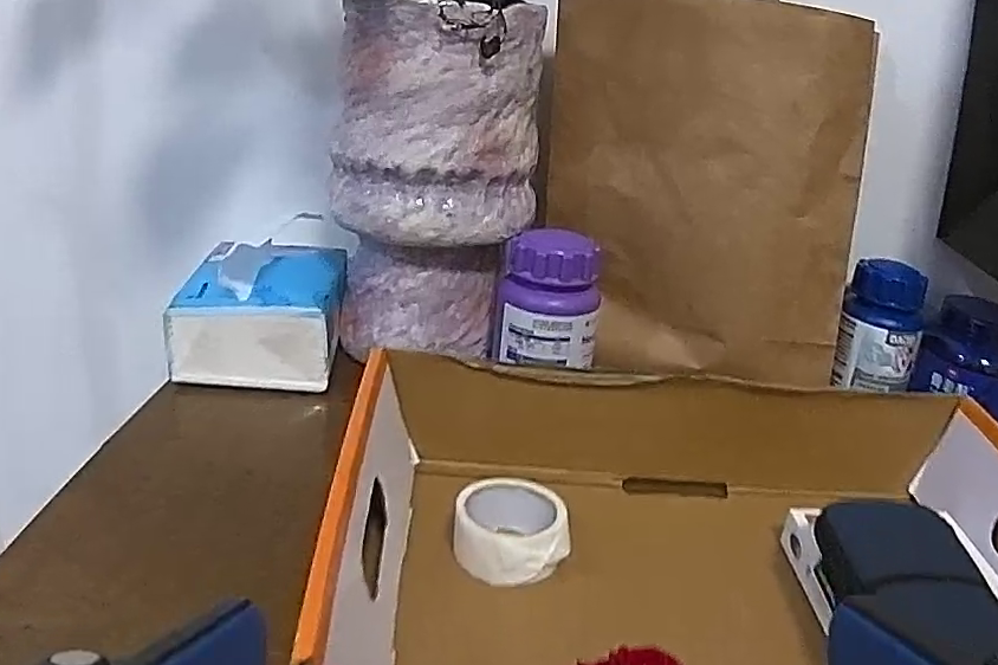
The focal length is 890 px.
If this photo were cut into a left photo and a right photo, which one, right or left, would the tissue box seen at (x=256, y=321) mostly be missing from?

Right.

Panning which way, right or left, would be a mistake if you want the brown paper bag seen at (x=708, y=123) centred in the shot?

Left.

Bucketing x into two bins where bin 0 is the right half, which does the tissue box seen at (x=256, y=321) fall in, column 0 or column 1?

Column 1.

